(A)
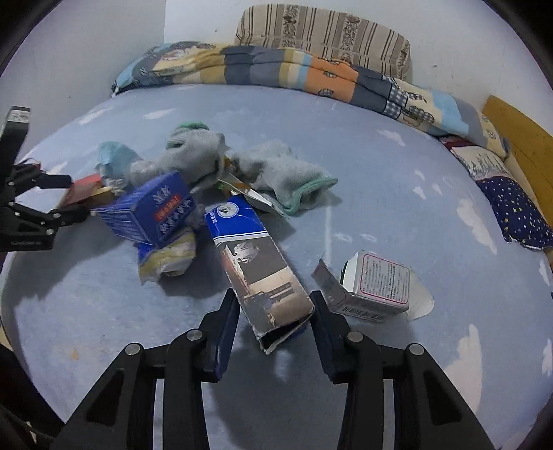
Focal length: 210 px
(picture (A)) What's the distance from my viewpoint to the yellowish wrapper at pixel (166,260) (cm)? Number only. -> 11.9
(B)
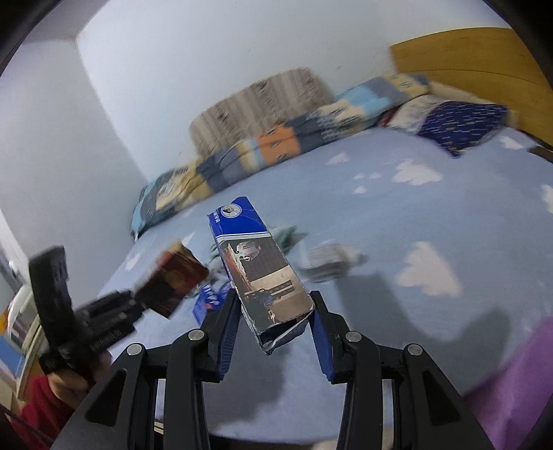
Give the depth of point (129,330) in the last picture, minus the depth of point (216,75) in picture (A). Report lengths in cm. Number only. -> -47.4
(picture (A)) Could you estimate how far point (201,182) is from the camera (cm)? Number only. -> 17.2
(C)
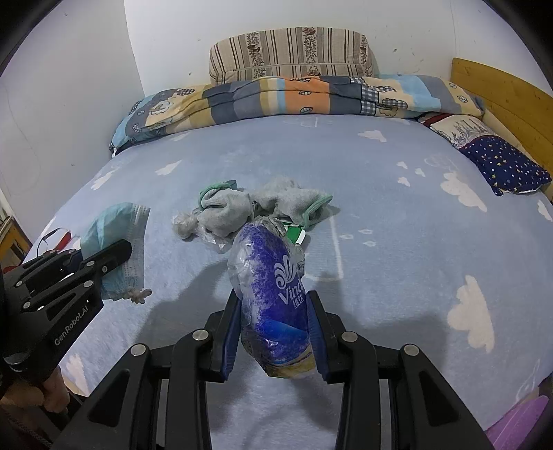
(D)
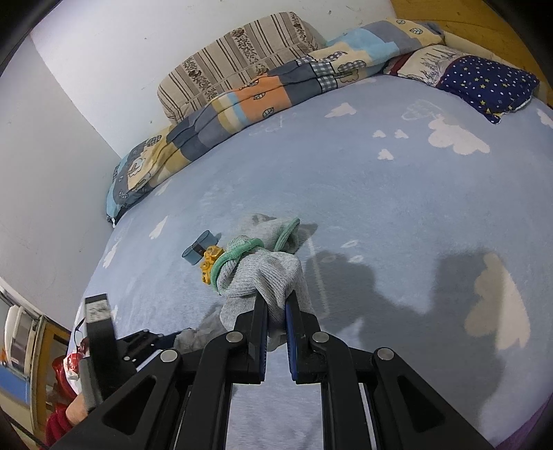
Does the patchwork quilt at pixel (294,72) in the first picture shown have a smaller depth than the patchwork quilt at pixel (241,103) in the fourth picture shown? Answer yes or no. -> yes
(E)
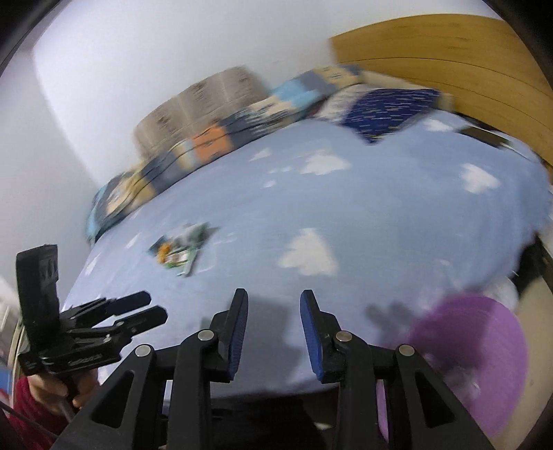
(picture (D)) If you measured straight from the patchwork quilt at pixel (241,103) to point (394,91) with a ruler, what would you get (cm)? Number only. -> 51.0
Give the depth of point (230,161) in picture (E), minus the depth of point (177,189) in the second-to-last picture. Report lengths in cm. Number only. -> 18.1
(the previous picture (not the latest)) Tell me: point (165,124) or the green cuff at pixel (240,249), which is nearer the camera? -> green cuff at pixel (240,249)
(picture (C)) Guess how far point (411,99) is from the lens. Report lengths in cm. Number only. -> 53.6
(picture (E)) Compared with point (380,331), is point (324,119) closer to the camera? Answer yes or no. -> no
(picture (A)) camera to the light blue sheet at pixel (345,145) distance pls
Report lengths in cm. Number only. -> 34.1
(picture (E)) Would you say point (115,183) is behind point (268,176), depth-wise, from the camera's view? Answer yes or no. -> yes
